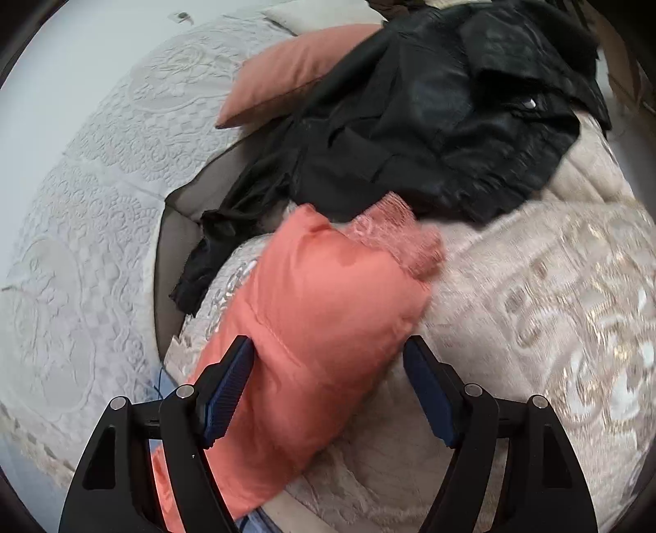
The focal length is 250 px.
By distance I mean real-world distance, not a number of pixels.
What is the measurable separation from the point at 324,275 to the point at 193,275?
339mm

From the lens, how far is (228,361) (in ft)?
0.304

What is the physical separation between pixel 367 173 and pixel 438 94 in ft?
0.318

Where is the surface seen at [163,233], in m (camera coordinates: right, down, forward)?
(-0.316, -0.078, 0.408)

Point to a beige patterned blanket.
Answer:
(554,308)

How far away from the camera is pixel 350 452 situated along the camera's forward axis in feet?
0.357

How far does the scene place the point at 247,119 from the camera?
0.378 meters

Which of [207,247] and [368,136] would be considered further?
[207,247]

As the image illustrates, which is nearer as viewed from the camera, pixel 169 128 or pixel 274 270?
pixel 274 270

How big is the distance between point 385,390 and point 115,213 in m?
0.536

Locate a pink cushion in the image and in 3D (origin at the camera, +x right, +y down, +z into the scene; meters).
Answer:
(295, 66), at (-0.054, -0.362, 0.325)

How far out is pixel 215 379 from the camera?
0.263ft

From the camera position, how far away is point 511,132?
124 millimetres

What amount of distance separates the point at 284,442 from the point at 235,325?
69 millimetres

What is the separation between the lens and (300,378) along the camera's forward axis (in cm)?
10.3

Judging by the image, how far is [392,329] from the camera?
99 millimetres

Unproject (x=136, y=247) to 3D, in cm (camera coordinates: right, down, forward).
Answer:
(-35.7, -4.9, 37.0)

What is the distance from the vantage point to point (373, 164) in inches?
7.53

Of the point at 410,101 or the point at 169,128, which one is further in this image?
the point at 169,128

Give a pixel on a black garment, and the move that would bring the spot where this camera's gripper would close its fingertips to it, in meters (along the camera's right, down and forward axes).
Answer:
(431, 123), offset (0.082, -0.156, 0.032)
